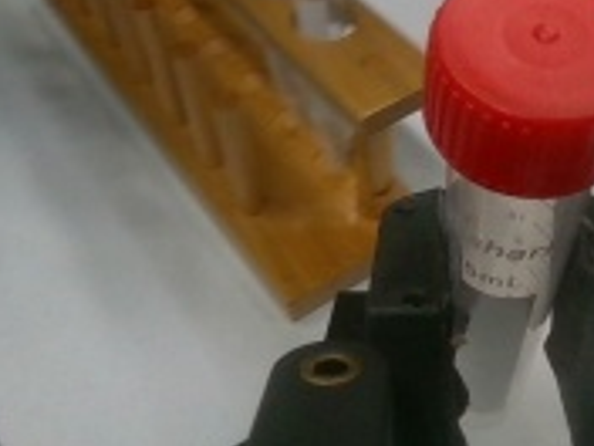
further back: the spot at pixel (183, 18) or the spot at pixel (227, 143) = The spot at pixel (183, 18)
the spot at pixel (200, 69) distance from viewpoint = 10.3 in
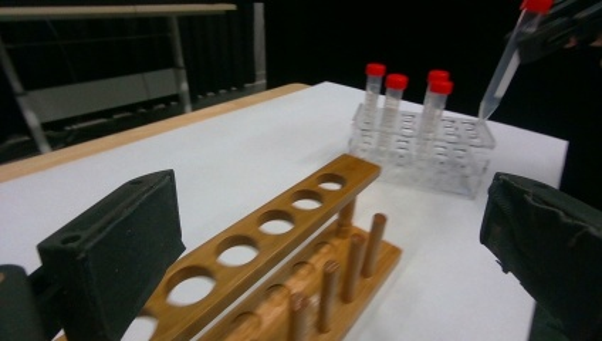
further back: the spot at pixel (585, 117) or the spot at pixel (208, 198) = The spot at pixel (585, 117)
the spot at pixel (98, 34) distance from viewpoint = 68.0 in
